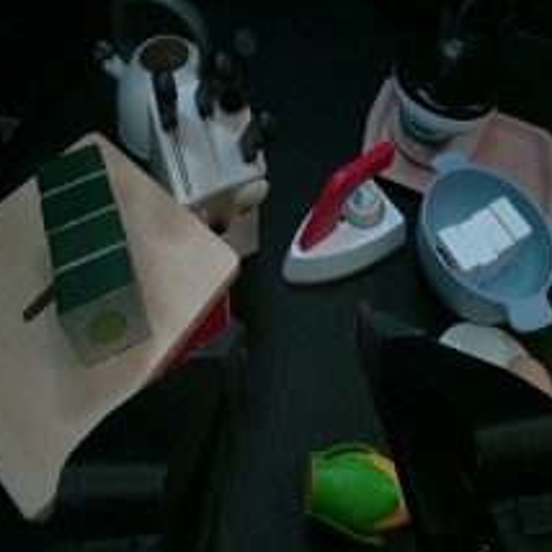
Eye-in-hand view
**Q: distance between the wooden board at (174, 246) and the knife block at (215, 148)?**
7.5 centimeters

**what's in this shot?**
A dim wrist-camera view of toy kitchen items on a dark surface, including a kettle, a knife block, an iron with a red handle, a blue bowl holding white blocks, a wooden board and a toy corn cob.

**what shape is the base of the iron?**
It's roughly triangular, with a flat bottom and rounded corners.

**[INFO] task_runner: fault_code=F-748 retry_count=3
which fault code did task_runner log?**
It logged fault code F-748.

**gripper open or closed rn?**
The gripper is open, with a clear gap between its two fingers.

